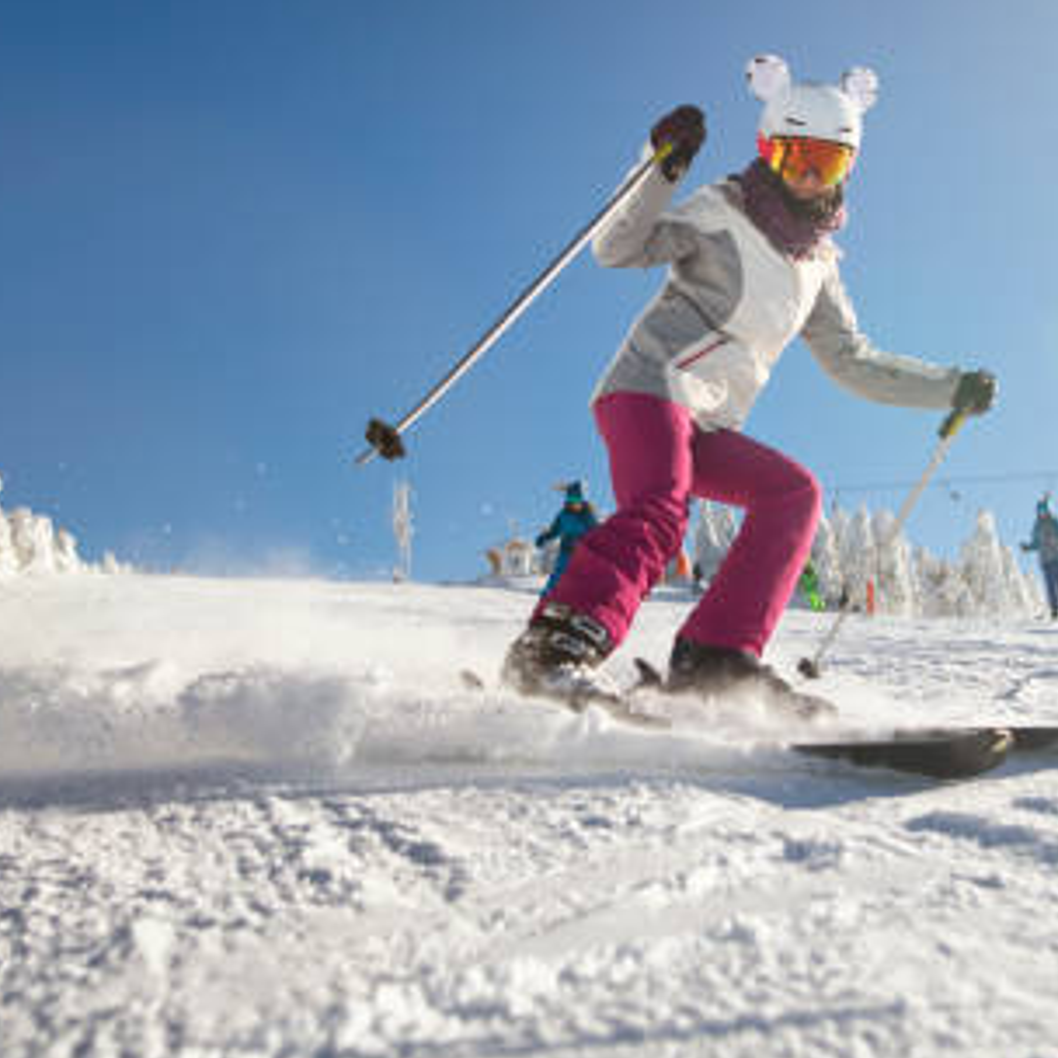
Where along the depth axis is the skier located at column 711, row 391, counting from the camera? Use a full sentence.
In this image, the depth of the skier located at column 711, row 391 is roughly 231 centimeters.
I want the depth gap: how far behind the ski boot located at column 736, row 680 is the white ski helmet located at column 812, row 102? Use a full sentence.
Relative to the ski boot located at column 736, row 680, the white ski helmet located at column 812, row 102 is further back by 40 centimeters.
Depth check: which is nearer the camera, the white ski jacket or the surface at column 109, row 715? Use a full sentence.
For the white ski jacket versus the surface at column 109, row 715, closer to the camera is the surface at column 109, row 715.
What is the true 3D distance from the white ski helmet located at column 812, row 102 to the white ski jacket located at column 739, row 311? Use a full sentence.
Measured point to point, the white ski helmet located at column 812, row 102 and the white ski jacket located at column 739, row 311 are 59 centimeters apart.
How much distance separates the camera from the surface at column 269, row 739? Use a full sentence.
The camera is separated from the surface at column 269, row 739 by 150 centimeters.
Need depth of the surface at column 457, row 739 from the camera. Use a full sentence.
The estimated depth of the surface at column 457, row 739 from the camera is 155 centimeters.
